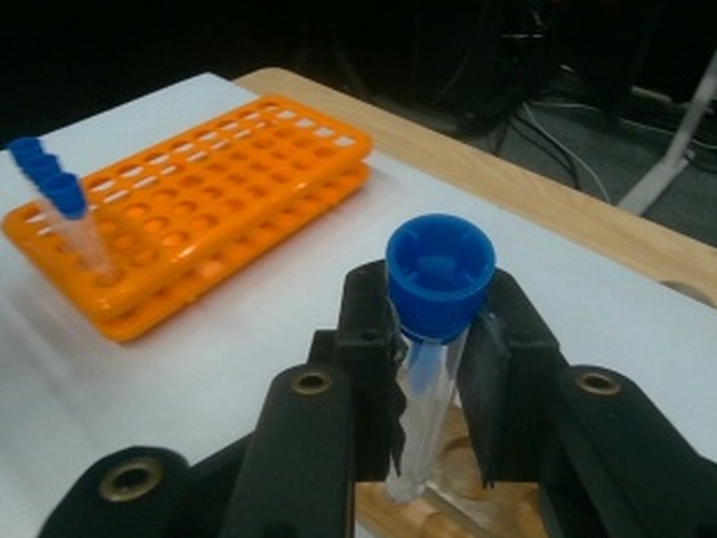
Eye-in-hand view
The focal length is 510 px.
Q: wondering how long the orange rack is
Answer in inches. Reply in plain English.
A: Roughly 9.4 inches at its longest.
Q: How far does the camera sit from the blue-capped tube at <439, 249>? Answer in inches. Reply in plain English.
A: That's 3.3 inches.
